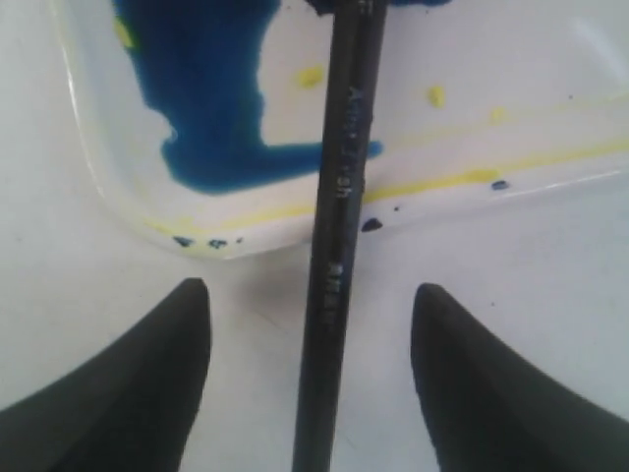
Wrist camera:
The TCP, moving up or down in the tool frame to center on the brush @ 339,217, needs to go 3.6 centimeters up.
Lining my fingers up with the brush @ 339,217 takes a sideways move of 0.6 centimeters right.
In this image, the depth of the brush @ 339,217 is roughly 10.2 centimeters.
